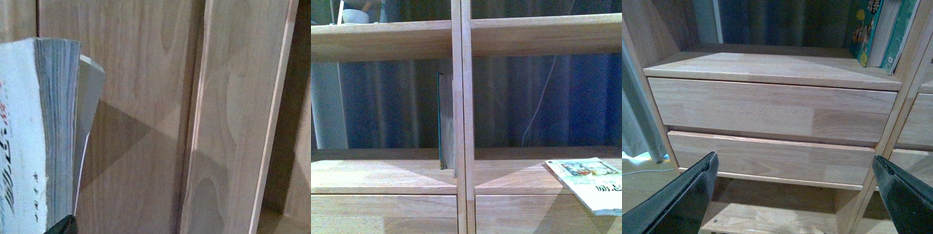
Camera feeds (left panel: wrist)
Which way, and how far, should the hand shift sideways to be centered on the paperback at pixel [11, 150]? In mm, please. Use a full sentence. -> The sideways correction needed to align the end effector with the paperback at pixel [11, 150] is 99 mm to the left.
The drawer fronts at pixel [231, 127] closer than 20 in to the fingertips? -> Yes
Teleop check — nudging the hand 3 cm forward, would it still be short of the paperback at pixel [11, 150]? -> Yes
